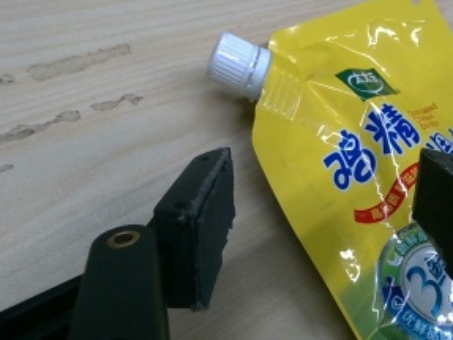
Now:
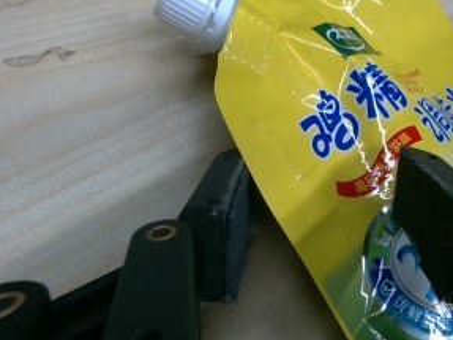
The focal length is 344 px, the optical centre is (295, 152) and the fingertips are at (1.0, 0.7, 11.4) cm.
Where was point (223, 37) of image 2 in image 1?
[259, 90]
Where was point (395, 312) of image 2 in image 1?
[403, 324]
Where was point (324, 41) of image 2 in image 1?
[345, 87]
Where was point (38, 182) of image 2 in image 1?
[116, 203]
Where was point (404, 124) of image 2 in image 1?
[416, 159]
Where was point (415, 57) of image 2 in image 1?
[433, 92]
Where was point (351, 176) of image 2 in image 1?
[367, 205]
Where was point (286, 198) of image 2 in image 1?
[309, 224]
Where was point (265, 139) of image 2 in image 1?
[293, 176]
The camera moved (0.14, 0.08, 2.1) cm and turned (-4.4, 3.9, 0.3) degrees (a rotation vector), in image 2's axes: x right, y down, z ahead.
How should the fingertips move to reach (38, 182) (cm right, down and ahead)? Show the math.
Match in image 1: (116, 203)
Lens distortion: small
Corrected for the turn = (116, 203) rotated by (4.4, -3.9, -0.3) degrees = (87, 179)
Parallax in x = 87 - 38 = 49 px
Pixels from centre = 87 - 295 = -208 px
Depth = (focal length × move right - pixels from centre × move ahead) / parallax = (344 × 0.14 - (-208) × 2.1) / 49 = (48.16 - (-436.8)) / 49 = 484.96 / 49 = 9.9 cm
Right of the camera = (x - centre x) × depth / focal length = (38 - 295) × 9.9 / 344 = -7.4 cm
Down from the camera = (y - centre y) × depth / focal length = (182 - 152) × 9.9 / 344 = 0.9 cm
From the fingertips = (right, down, depth) - fingertips = (-7.4, 0.9, 9.9) - (1.0, 0.7, 11.4) = (-8.4, 0.2, -1.5) cm
Between the fingers? no
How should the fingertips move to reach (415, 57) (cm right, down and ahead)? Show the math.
Match in image 1: (433, 92)
Lens distortion: small
Corrected for the turn = (433, 92) rotated by (4.4, -3.9, -0.3) degrees = (408, 66)
Parallax in y = 66 - 57 = 9 px, too small to triangulate
Estimated depth ≈ 15.4 cm
Right of the camera = (x - centre x) × depth / focal length = (415 - 295) × 15.4 / 344 = 5.4 cm
Down from the camera = (y - centre y) × depth / focal length = (57 - 152) × 15.4 / 344 = -4.3 cm
From the fingertips = (right, down, depth) - fingertips = (5.4, -4.3, 15.4) - (1.0, 0.7, 11.4) = (4.4, -5.0, 4.0) cm
Between the fingers? no
